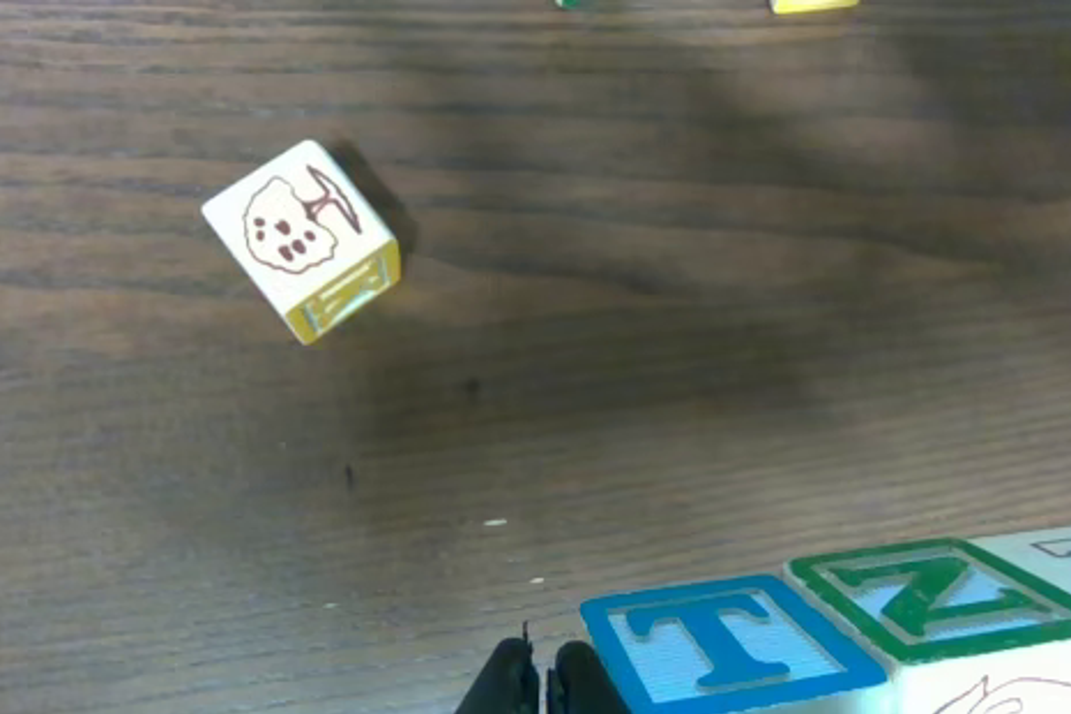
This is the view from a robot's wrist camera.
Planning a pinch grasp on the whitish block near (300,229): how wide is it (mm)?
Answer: 30 mm.
